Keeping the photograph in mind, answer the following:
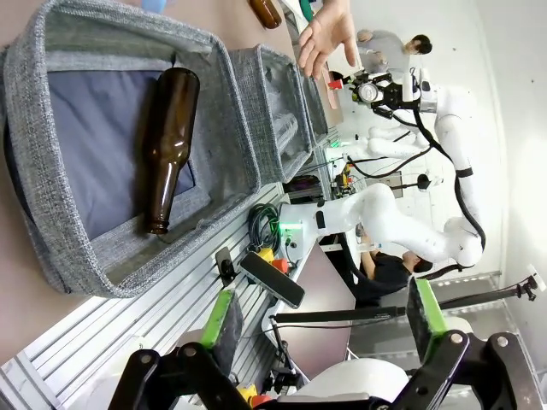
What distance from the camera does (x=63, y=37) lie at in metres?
0.190

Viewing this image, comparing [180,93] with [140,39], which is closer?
[140,39]

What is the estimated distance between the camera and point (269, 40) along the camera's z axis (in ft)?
2.702

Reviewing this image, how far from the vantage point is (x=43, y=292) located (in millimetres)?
196

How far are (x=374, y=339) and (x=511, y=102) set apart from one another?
3.049 m

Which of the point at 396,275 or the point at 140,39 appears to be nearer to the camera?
the point at 140,39

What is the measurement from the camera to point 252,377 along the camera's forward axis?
730 mm

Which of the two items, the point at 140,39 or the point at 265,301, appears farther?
the point at 265,301

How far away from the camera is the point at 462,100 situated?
67.5 cm

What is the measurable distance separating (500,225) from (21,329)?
4.243 metres

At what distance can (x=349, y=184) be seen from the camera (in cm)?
246.9

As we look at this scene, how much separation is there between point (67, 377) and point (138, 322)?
165 mm

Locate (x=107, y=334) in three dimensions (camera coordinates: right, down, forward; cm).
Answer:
(-24.7, 18.5, 38.9)

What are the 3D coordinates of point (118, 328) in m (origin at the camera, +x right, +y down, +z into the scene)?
(-0.238, 0.183, 0.411)

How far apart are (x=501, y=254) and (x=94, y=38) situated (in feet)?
14.471

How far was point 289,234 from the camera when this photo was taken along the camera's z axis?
3.321 ft

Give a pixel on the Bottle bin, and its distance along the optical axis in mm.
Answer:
(232, 112), 401 mm

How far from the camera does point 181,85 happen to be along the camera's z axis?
1.056ft
